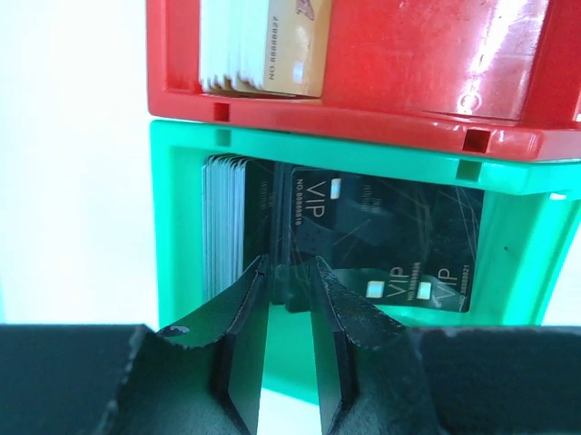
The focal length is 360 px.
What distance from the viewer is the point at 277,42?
0.564 feet

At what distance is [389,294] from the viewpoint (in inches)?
8.07

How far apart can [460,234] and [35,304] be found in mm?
378

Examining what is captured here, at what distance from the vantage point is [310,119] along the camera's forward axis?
14.6 cm

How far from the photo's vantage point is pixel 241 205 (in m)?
0.192

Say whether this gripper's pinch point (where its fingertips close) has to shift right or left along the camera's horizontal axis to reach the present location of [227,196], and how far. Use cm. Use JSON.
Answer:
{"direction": "left", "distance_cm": 3.4}

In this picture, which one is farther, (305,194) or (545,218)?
(305,194)

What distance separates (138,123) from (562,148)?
0.240 metres

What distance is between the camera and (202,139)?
0.550 ft

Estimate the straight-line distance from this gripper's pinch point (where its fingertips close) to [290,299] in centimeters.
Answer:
6.3

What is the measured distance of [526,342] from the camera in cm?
3.2

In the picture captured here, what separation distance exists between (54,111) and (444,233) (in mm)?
286

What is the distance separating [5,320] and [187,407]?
426mm

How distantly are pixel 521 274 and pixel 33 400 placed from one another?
183mm

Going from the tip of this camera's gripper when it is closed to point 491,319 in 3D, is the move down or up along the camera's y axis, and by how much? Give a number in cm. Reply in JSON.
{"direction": "down", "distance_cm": 3.2}

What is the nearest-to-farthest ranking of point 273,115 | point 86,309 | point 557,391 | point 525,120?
point 557,391 < point 273,115 < point 525,120 < point 86,309

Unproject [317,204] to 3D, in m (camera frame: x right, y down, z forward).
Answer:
(0.013, -0.010, 0.193)

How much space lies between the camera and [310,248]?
0.200 metres

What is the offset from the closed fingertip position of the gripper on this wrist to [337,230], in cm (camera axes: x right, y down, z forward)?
(2.6, -1.3, 4.7)

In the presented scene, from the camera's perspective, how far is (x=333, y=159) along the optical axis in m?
0.148

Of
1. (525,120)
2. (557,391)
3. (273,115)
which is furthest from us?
(525,120)

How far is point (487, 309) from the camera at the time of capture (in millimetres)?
187

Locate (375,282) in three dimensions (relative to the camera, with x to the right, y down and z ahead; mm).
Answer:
(47, 34, 203)

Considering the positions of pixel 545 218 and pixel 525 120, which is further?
pixel 525 120

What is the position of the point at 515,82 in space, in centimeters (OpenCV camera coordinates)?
(11.0, -7.0, 17.5)

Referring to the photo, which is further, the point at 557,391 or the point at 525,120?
the point at 525,120

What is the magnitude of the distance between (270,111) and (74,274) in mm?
259
